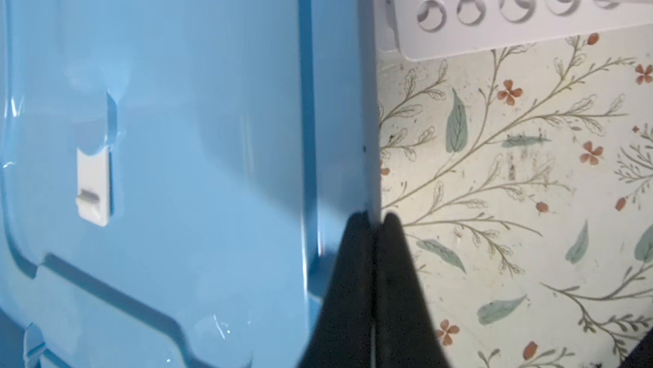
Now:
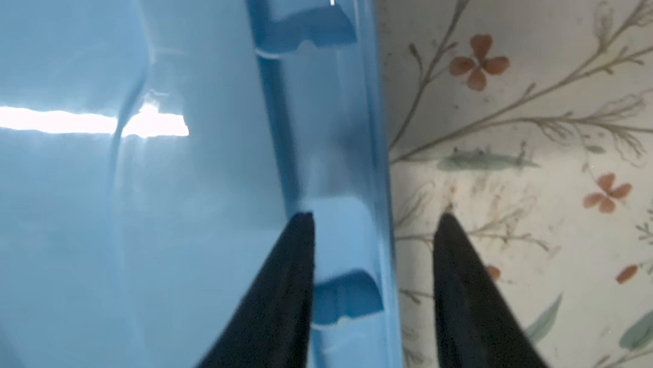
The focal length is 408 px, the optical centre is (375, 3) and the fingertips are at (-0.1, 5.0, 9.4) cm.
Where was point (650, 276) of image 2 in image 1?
[635, 205]
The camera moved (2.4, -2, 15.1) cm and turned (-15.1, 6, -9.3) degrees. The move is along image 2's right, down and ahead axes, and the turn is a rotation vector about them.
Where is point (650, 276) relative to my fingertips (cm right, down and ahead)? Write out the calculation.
Same point in image 1: (635, 205)
Lens distortion: small
Without the rotation = (635, 205) rotated by (15.1, -6, 9.3) degrees = (536, 107)
Shift in y = 107 - 276 = -169 px
Pixels from centre = 107 - 3 = 104 px
Depth = (focal length * move down - pixels from centre * move ahead) / shift = (408 * (-2) - 104 * 15.1) / (-169) = (-816 - 1570.4) / (-169) = -2386.4 / (-169) = 14.1 cm
Right of the camera ~ 9.6 cm
Down from the camera ~ 8.9 cm
Offset = (right, down, depth) - fingertips = (9.6, 8.9, 14.1) - (-0.1, 5.0, 9.4) = (9.7, 3.9, 4.7) cm
Is that point where the fingertips would close? no
